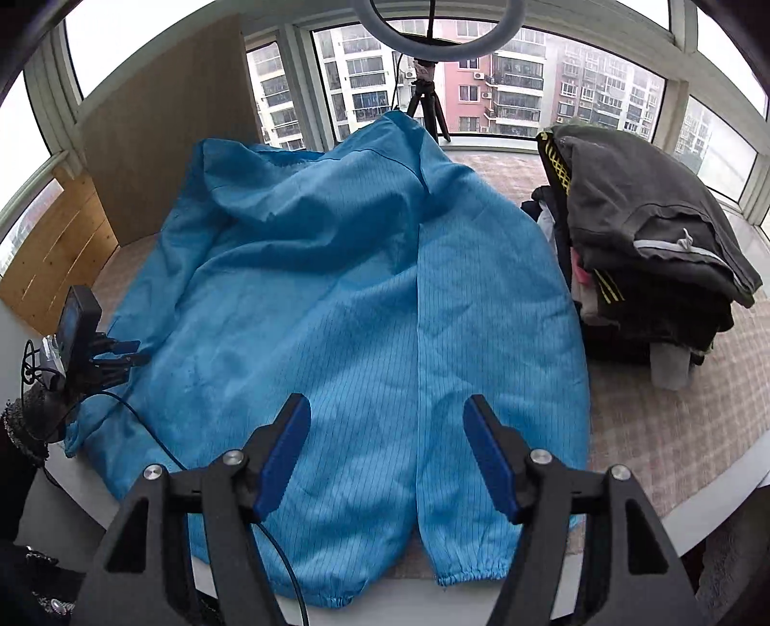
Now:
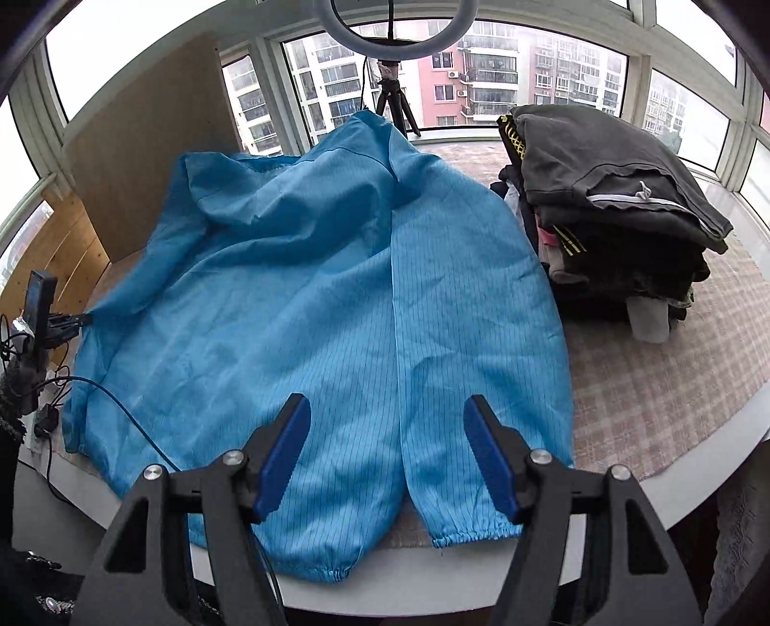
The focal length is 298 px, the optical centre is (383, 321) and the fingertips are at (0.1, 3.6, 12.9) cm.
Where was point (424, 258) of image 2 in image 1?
[452, 281]
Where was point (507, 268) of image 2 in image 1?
[539, 304]
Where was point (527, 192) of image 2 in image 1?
[571, 228]
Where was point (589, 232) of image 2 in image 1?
[630, 280]
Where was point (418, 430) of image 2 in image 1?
[434, 470]
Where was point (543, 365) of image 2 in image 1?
[565, 413]
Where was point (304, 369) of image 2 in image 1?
[319, 393]
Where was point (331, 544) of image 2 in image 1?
[337, 574]
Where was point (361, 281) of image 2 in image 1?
[384, 301]
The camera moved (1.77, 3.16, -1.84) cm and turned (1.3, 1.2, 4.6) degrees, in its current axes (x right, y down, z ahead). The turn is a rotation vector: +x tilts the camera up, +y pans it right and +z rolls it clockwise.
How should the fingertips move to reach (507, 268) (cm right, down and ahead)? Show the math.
Same point in image 1: (539, 304)
Lens distortion: significant, but it mostly cancels in the depth
With the camera's turn undone = (539, 304) rotated by (-1.3, -1.2, -4.6) degrees = (529, 299)
Shift in y = 299 − 268 = 31 px
Pixels from centre = 299 − 321 = -22 px
Depth = (focal length × move down − pixels from centre × move ahead) / shift = (298 × 3.16 − (-22) × (-1.84)) / 31 = (941.68 − 40.48) / 31 = 901.2 / 31 = 29.1 cm
Right of the camera ≈ 13.0 cm
Down from the camera ≈ -5.5 cm
Offset = (right, down, depth) − fingertips = (13.0, -5.5, 29.1) − (0.1, 3.6, 12.9) = (12.9, -9.1, 16.2) cm
Is that point where the fingertips would close? no
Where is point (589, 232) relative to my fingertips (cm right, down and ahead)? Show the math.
Same point in image 1: (630, 280)
Lens distortion: too large to triangulate
Depth by eye ≈ 21.2 cm
Right of the camera ≈ 18.5 cm
Down from the camera ≈ -8.0 cm
Offset = (right, down, depth) − fingertips = (18.5, -8.0, 21.2) − (0.1, 3.6, 12.9) = (18.4, -11.6, 8.3) cm
Is that point where the fingertips would close? no
